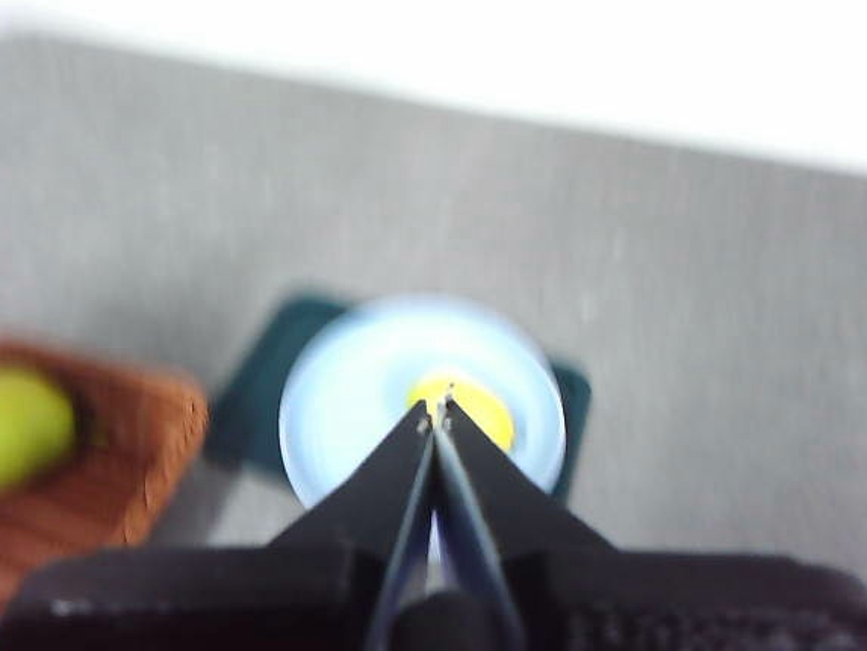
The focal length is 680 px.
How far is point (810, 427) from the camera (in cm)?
50.9
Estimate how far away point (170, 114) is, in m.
0.789
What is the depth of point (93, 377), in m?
0.468
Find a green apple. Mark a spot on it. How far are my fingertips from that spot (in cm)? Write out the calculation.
Where the fingertips would meet: pixel (435, 417), depth: about 13.4 cm
Green apple: pixel (8, 427), depth: about 42.6 cm
Ahead = object depth - fingertip depth = 42.6 - 13.4 = 29.2 cm
Right of the fingertips: about -26.5 cm
Down from the fingertips: about 6.2 cm
Distance = sqrt(ahead^2 + right^2 + down^2) = sqrt(29.2^2 + (-26.5)^2 + 6.2^2) = 39.9 cm
